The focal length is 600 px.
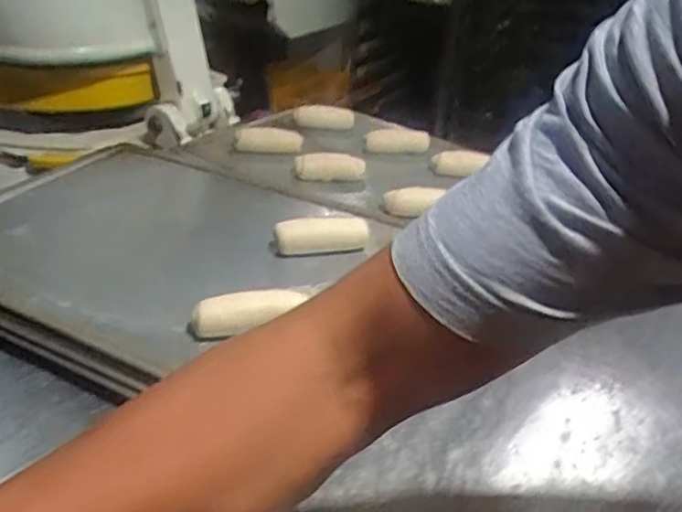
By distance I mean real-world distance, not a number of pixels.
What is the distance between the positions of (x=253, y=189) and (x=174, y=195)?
9.6 cm

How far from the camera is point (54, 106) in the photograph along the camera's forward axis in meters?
1.008

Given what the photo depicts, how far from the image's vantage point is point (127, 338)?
48.8 centimetres

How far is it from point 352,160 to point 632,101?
25.52 inches

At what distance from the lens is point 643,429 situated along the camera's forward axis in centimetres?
50.2

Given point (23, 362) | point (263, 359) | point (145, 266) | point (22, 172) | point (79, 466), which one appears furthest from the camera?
point (22, 172)

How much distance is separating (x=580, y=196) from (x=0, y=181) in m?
1.066

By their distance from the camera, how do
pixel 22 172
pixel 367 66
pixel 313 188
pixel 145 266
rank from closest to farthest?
pixel 145 266 < pixel 313 188 < pixel 22 172 < pixel 367 66

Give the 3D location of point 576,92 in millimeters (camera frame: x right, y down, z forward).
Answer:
(89, -62, 228)

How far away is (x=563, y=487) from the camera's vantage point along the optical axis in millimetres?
456

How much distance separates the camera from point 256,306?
20.09 inches

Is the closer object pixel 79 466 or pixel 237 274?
pixel 79 466

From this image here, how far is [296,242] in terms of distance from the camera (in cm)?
61.2

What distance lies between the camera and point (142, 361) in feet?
1.556

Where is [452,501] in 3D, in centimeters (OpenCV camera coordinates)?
(8.0, 17.5, 43.0)

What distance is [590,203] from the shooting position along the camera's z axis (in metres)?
0.220

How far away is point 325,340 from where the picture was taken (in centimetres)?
25.5

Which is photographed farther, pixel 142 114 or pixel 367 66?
pixel 367 66

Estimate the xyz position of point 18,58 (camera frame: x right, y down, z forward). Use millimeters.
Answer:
(-528, -324, 985)

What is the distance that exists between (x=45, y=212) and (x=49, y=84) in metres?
0.376

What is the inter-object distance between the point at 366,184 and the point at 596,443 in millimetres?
450

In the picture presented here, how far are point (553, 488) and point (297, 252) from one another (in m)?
0.316

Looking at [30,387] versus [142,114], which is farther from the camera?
[142,114]
